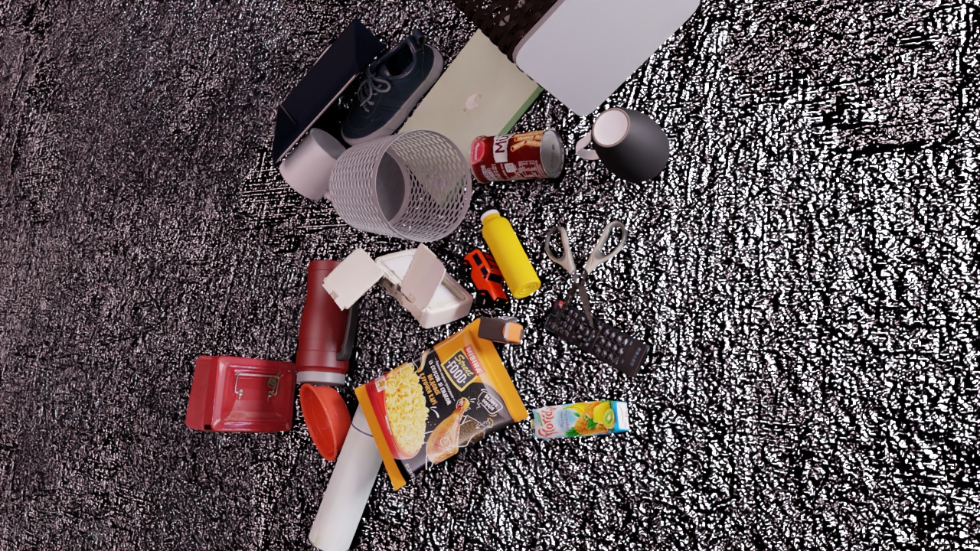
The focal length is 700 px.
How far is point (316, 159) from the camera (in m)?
1.197
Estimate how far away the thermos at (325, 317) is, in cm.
115.5
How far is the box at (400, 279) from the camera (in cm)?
99.9
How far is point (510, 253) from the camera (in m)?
0.991
